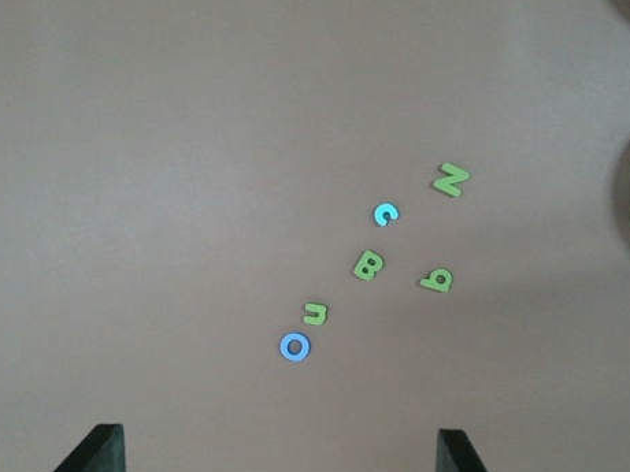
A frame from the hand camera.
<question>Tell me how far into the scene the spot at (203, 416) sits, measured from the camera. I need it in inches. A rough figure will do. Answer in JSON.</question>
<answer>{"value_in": 24}</answer>
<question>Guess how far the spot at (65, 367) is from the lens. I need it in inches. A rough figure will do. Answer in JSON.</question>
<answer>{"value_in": 24}</answer>
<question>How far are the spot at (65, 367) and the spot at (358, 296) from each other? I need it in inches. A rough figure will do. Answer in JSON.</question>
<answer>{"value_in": 14}</answer>
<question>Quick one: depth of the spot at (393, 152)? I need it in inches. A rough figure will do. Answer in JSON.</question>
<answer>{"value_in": 24}</answer>
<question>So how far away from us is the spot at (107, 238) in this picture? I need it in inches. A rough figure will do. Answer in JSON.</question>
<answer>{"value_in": 24}</answer>
